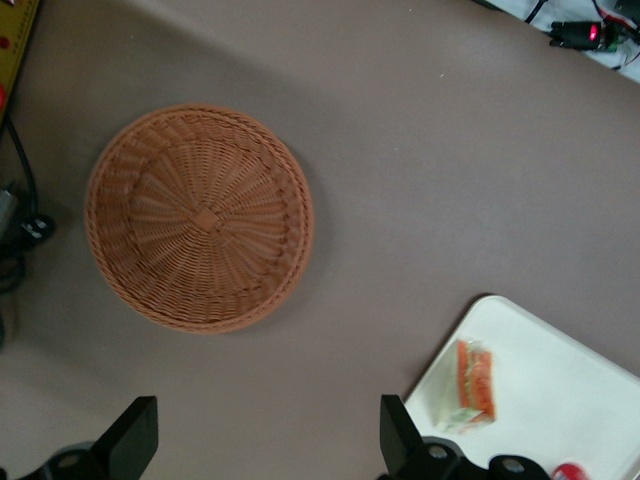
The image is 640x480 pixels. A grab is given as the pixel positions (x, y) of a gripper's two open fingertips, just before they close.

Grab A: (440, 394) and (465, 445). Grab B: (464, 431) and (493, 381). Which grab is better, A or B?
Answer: B

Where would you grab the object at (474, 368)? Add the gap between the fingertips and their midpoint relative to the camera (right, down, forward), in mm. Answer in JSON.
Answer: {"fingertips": [[445, 401], [498, 406]], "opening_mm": 70, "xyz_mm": [194, 207, 502]}

